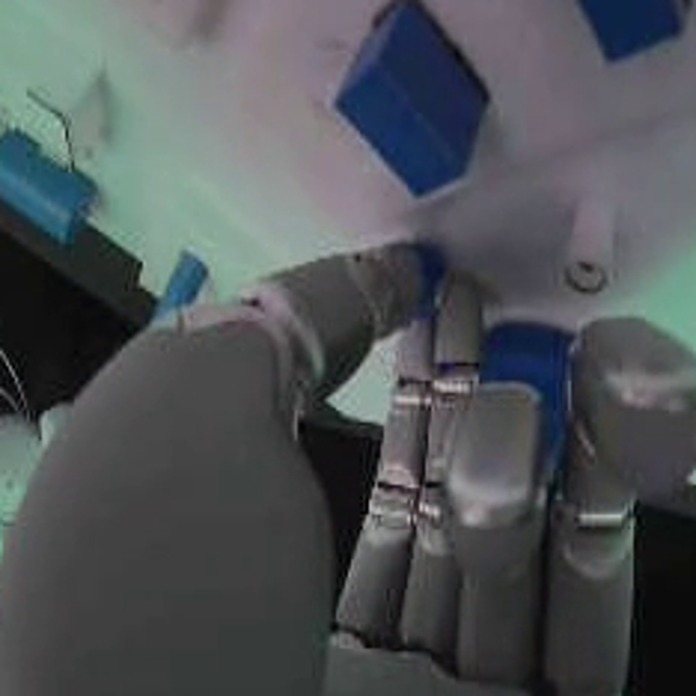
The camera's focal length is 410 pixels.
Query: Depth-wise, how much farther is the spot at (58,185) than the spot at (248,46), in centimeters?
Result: 9.9
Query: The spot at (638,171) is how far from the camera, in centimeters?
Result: 7.0
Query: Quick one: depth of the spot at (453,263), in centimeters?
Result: 13.0
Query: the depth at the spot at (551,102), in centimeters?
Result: 6.6
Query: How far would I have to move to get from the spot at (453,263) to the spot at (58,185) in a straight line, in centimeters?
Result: 21.2
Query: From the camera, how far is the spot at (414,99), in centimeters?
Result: 6.0
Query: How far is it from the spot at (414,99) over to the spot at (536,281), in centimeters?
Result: 7.4
